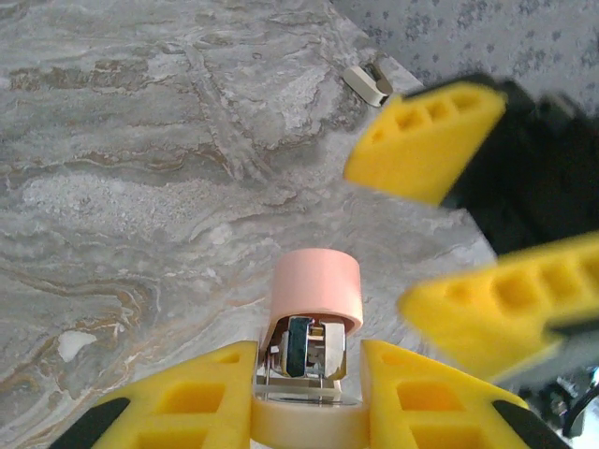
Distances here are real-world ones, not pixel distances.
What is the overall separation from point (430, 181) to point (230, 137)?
0.868 feet

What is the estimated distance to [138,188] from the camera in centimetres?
31.1

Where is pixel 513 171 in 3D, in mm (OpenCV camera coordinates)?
(93, -24, 162)

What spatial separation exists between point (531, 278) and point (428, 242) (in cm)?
32.9

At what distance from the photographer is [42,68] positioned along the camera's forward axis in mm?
330

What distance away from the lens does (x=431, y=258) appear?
40.8 cm

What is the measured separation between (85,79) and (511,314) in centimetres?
39.2

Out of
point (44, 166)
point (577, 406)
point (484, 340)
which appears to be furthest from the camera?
point (577, 406)

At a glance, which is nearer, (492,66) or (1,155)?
(1,155)

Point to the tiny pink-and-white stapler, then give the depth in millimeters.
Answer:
[315, 291], 80 millimeters

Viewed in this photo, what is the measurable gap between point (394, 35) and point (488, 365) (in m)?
0.656

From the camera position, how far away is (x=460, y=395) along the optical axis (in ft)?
0.221

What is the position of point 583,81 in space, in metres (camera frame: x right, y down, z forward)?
(0.401, -0.206, 0.521)

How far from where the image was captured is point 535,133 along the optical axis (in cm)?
15.4

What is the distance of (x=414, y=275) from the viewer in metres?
0.386

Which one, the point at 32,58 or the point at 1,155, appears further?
the point at 32,58

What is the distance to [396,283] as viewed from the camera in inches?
14.62

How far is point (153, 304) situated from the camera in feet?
0.890
